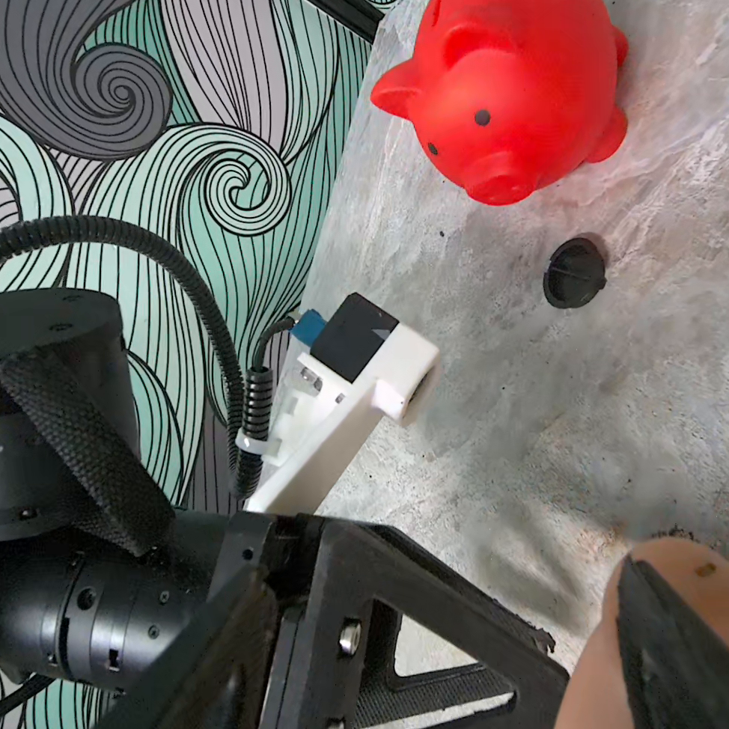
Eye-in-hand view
the red piggy bank ahead of fingertips along the gripper's axis (centimeters) ... 18.0
the red piggy bank L-R distance from jaws (centimeters) ... right 3.6
vertical aim offset for the red piggy bank, gripper frame (centimeters) ... up 7.4
